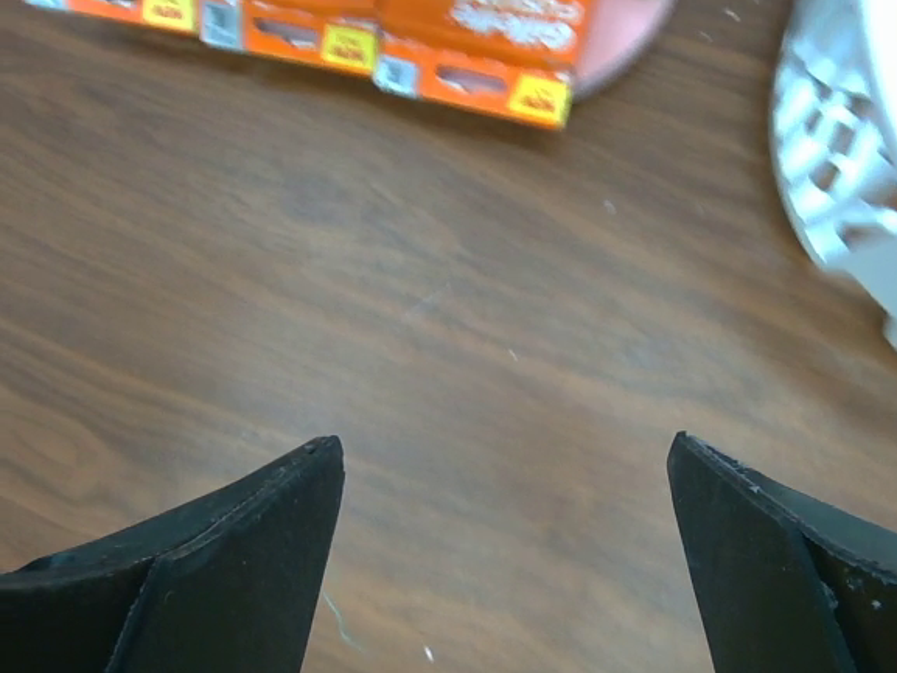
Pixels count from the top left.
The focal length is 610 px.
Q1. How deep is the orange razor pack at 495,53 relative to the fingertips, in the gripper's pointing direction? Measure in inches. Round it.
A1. 9 in

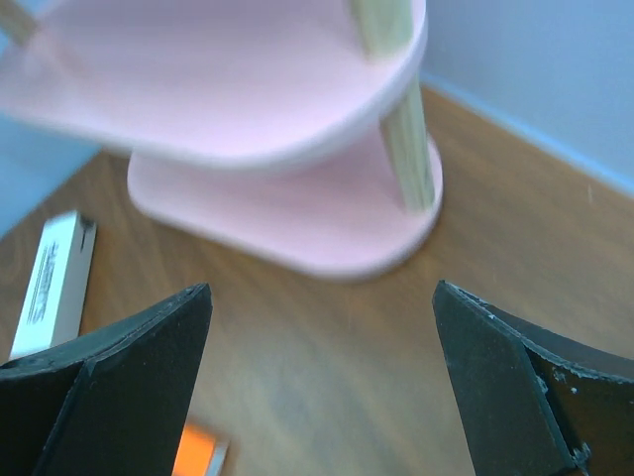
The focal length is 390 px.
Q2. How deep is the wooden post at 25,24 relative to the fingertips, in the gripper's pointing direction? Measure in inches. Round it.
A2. 12 in

